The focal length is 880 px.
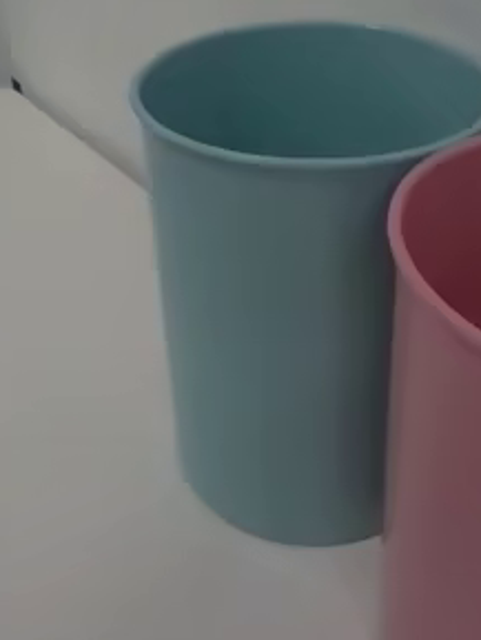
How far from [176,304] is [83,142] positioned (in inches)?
18.80

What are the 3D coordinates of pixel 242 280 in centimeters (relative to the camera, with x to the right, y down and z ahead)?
(0.1, -1.7, 36.2)

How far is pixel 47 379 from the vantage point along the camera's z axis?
0.563 m

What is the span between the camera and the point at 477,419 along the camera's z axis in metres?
0.253

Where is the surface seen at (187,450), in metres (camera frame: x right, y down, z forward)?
(-0.028, 0.068, 0.476)

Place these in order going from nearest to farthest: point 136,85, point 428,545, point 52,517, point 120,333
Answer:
1. point 428,545
2. point 136,85
3. point 52,517
4. point 120,333

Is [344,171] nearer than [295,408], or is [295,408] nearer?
[344,171]

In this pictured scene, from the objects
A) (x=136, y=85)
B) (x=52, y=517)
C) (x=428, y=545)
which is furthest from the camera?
(x=52, y=517)

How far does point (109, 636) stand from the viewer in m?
0.420

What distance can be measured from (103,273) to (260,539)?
271 mm

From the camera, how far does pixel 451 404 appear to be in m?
0.261

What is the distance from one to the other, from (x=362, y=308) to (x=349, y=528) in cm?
13.8

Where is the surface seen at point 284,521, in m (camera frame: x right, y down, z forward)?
(0.022, 0.098, 0.448)

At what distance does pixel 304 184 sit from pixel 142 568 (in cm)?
22.4

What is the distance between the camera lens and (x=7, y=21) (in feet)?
2.951

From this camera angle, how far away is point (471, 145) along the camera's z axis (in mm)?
323

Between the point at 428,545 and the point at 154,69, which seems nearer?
the point at 428,545

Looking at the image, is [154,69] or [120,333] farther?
[120,333]

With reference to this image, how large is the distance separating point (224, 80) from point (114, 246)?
0.888 feet

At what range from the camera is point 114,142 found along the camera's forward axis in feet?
2.573

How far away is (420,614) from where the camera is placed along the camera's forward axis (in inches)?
13.18

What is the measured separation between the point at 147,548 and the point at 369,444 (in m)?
0.129

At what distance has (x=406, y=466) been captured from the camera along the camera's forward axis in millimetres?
307
